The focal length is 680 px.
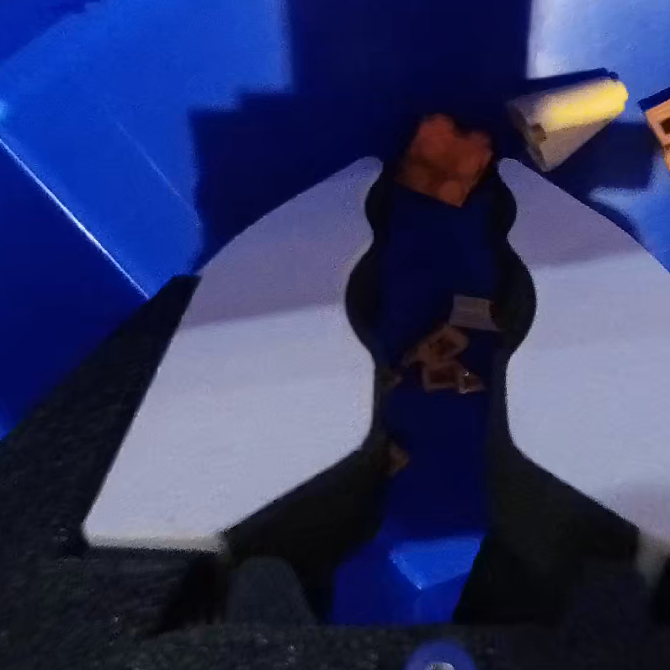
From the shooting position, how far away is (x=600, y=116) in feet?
0.392

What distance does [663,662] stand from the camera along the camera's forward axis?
5.4 centimetres

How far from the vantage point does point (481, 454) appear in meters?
0.188

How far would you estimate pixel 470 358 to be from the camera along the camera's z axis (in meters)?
0.169

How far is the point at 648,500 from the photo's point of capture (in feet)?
0.221

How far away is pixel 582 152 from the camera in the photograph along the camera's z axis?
0.132m
